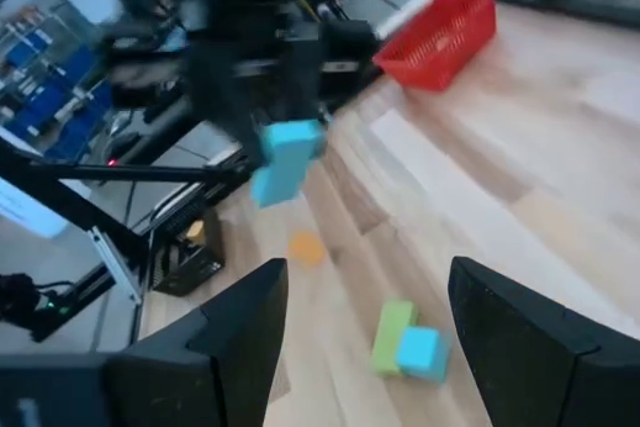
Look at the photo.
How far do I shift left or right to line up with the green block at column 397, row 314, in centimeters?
4.4 centimeters to the right.

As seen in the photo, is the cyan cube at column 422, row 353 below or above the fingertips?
Below.

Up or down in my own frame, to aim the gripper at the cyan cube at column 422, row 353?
Down.

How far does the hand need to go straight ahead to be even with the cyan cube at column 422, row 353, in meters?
0.146 meters.

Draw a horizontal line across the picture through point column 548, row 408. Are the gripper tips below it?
No.

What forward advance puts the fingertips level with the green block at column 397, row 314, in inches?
7.8 inches.

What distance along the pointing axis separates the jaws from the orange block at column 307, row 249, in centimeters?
34.5 centimeters.

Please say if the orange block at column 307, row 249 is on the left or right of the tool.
Left.

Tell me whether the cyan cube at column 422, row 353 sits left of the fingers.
No.

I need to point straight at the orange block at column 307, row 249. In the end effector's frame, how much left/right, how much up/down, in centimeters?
4.3 centimeters to the left and 16.4 centimeters down.

